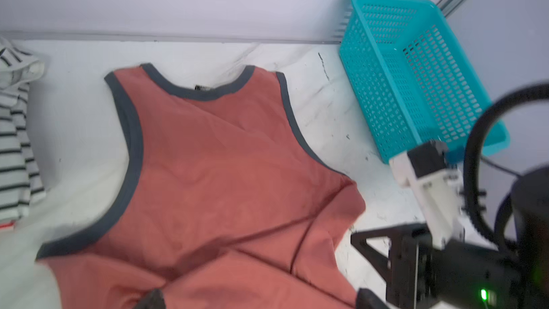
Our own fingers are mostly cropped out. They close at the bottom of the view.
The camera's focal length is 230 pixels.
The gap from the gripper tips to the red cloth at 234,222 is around 24.8 cm.
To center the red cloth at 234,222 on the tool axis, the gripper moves 4.6 cm left and 12.5 cm down.
